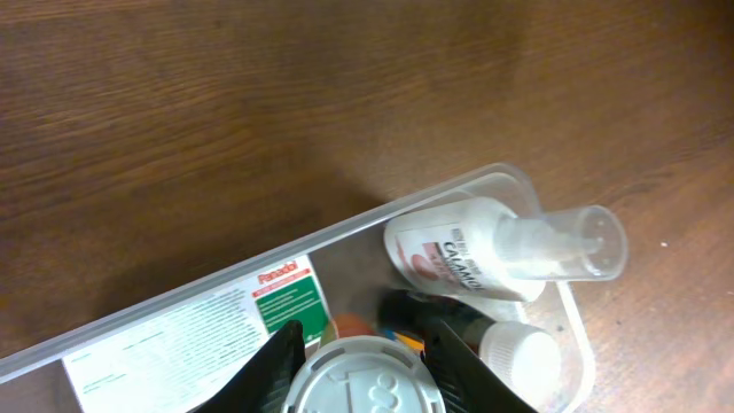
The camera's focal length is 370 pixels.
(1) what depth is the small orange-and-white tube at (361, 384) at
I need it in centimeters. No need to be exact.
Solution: 8
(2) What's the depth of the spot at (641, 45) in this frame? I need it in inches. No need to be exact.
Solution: 17
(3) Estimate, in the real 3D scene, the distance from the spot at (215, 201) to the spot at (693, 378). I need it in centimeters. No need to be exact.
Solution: 50
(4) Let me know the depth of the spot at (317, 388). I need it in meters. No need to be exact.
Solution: 0.08
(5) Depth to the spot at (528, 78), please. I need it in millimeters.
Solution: 347
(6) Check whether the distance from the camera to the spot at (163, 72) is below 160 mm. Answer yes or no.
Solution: no
